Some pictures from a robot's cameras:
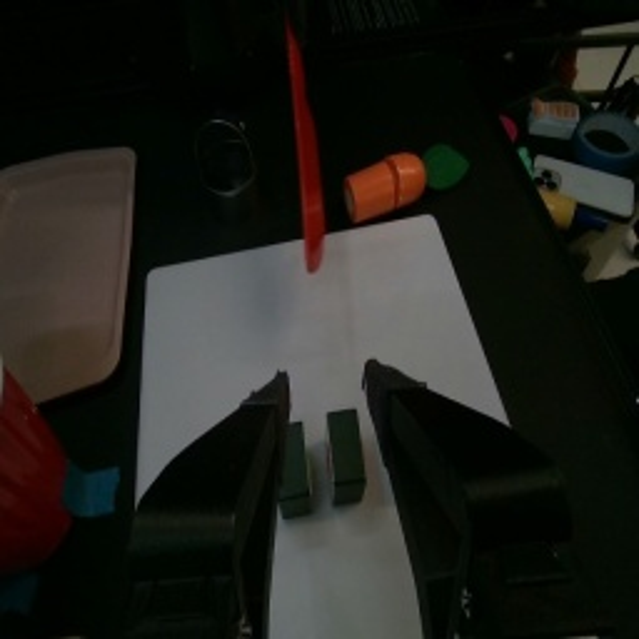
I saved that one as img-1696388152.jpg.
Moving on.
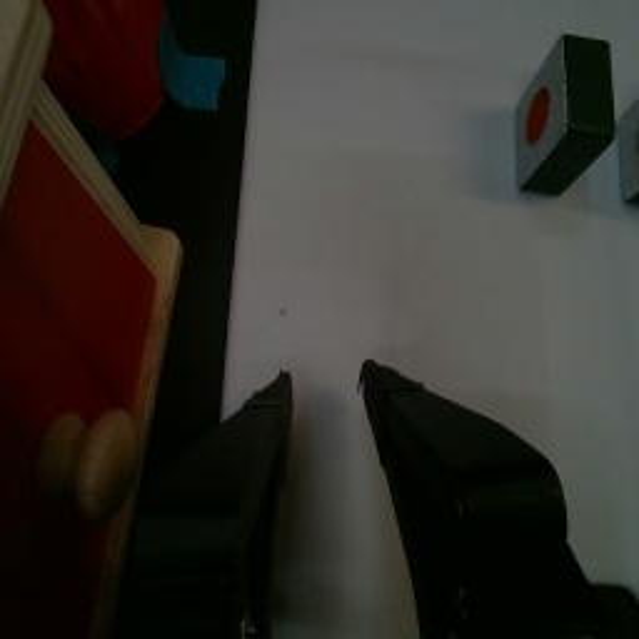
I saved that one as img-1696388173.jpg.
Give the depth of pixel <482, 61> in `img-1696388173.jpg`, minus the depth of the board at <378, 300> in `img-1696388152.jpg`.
-12.5 centimetres
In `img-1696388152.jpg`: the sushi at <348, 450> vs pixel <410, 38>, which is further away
pixel <410, 38>
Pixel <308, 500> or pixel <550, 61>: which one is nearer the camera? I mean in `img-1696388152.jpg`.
pixel <308, 500>
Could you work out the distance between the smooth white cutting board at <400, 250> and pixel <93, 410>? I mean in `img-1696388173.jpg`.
around 13.0 centimetres
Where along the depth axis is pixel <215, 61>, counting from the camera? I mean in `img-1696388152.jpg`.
around 41.6 centimetres
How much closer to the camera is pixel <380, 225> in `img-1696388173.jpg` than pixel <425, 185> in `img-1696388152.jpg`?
19.9 centimetres
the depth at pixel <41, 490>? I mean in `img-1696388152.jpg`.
around 22.4 centimetres
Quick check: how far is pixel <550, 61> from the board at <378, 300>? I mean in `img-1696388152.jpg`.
around 59.1 centimetres
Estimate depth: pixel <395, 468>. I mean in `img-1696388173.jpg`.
around 11.9 centimetres
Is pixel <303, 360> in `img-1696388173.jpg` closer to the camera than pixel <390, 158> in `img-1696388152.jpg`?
yes
